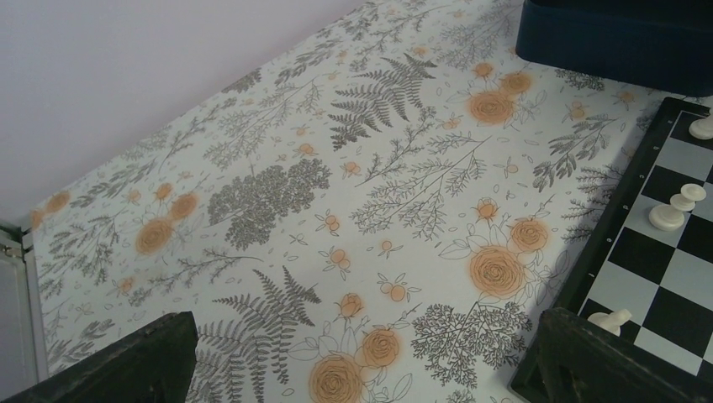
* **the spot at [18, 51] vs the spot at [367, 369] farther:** spot at [18, 51]
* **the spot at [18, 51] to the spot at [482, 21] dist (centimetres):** 48
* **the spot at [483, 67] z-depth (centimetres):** 39
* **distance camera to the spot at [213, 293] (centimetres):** 32
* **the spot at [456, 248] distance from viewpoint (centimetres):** 30
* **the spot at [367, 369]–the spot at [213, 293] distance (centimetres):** 15
